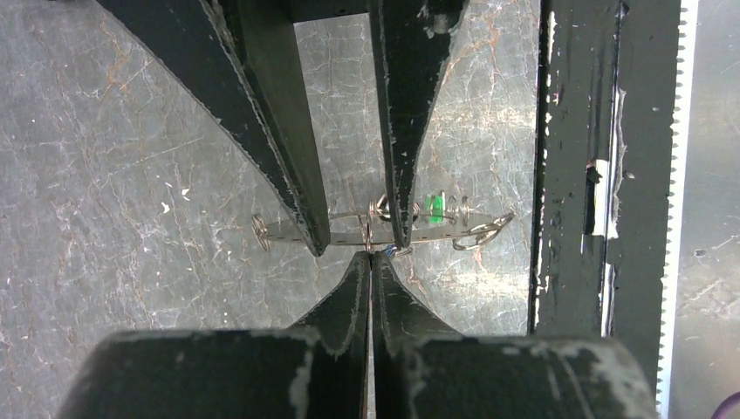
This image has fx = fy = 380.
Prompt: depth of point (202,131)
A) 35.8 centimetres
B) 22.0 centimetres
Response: A) 35.8 centimetres

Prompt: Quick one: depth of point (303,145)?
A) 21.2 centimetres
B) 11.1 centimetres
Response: B) 11.1 centimetres

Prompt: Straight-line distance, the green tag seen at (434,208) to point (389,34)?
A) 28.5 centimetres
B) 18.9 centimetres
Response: A) 28.5 centimetres

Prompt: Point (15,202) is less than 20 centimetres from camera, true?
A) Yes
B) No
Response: B) No

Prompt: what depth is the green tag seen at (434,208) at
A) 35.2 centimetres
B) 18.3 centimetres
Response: A) 35.2 centimetres

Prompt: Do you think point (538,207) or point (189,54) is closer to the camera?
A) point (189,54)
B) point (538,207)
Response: A) point (189,54)

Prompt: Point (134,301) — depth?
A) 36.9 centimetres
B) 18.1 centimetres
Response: A) 36.9 centimetres

